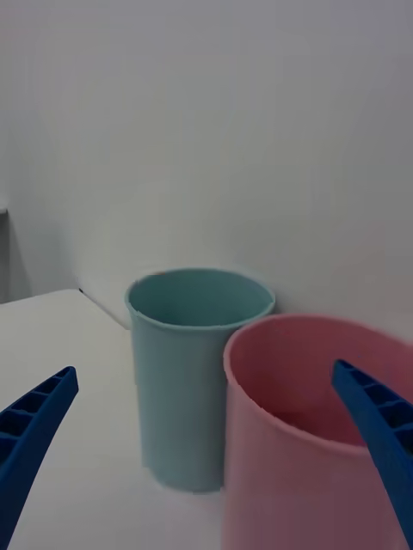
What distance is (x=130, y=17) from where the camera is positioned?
47.9 cm

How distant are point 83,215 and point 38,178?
28.6 cm

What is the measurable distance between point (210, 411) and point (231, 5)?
1.388 feet

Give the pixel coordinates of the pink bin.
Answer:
[300, 430]

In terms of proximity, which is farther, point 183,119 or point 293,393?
point 183,119

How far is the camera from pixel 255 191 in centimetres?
38.8

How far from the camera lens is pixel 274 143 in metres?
0.355

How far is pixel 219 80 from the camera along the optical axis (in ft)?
1.274

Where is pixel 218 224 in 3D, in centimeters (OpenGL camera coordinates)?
(2.1, 6.9, -44.5)

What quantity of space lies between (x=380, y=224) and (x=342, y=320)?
93 millimetres

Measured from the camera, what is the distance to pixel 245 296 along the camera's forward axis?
1.370 ft

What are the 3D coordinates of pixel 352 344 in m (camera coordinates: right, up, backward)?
(0.140, -0.062, -0.315)

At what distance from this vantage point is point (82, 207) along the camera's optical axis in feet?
2.476

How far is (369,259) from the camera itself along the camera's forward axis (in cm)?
30.8

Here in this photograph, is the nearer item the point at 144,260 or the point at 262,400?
the point at 262,400

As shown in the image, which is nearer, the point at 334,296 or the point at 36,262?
the point at 334,296

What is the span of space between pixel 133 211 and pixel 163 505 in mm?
440

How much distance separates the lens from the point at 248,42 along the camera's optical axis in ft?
1.144
